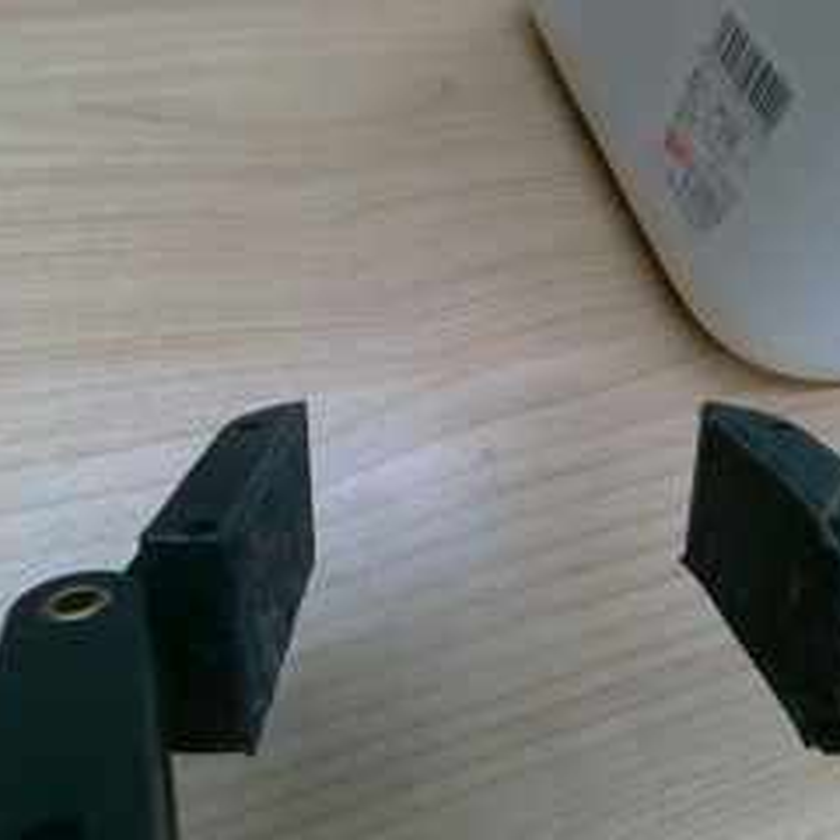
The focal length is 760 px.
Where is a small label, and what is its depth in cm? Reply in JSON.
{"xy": [740, 92], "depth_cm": 13.7}
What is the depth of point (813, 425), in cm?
17.3
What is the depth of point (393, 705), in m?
0.13
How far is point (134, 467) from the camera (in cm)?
14.4
